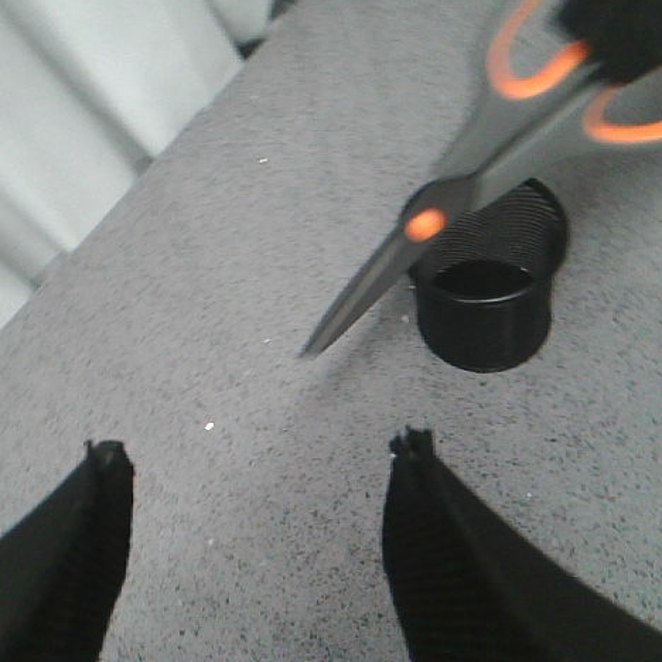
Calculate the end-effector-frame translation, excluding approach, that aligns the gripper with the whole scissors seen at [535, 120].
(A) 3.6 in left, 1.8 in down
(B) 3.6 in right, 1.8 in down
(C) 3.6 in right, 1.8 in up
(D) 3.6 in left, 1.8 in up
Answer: (C)
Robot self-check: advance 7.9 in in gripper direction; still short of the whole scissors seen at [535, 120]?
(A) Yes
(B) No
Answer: (B)
